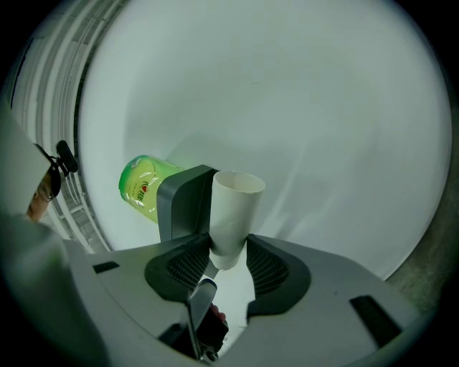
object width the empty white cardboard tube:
1.4 inches
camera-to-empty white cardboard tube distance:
3.0 inches
